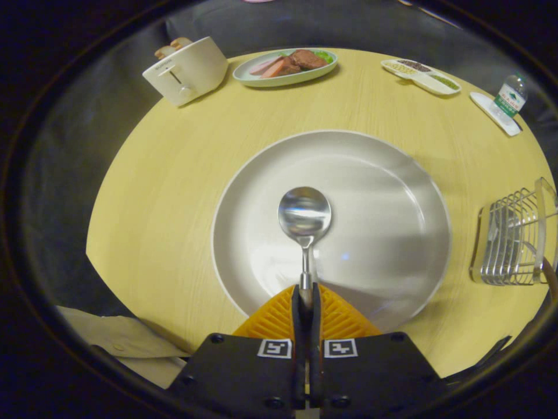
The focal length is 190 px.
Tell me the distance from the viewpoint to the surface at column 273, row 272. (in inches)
7 in
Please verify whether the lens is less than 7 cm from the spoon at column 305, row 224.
nope
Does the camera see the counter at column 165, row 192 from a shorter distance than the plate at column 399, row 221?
nope
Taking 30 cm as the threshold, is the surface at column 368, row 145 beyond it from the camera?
nope
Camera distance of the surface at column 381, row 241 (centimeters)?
15 cm
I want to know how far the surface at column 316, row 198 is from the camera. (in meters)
0.17 m
